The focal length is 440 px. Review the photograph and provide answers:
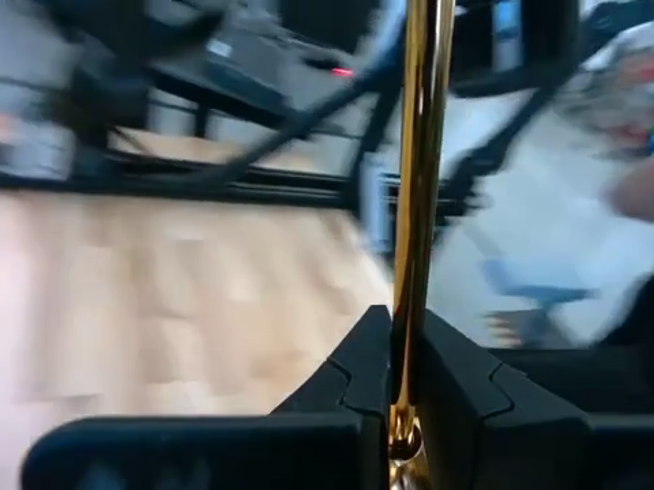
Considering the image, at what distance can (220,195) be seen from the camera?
0.618 metres

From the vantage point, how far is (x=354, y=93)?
60.5 cm

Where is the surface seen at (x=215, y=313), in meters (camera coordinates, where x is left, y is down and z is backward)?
(0.115, 0.072, -0.470)

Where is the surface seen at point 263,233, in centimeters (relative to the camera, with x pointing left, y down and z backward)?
(8.4, -1.5, -59.9)

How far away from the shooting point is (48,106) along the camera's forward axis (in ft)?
1.649

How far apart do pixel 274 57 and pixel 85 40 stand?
450 mm

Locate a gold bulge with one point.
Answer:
[401, 443]

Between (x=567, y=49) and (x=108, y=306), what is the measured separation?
1.399ft

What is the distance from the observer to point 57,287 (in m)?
0.435

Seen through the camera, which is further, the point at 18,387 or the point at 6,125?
the point at 6,125

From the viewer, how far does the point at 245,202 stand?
64.2 centimetres

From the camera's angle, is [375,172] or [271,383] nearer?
[271,383]

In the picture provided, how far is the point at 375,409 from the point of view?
6.0 centimetres

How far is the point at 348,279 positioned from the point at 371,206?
0.472 feet

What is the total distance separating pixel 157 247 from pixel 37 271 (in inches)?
4.59

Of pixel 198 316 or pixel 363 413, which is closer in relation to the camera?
pixel 363 413

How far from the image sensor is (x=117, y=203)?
555 millimetres

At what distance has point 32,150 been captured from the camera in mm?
551
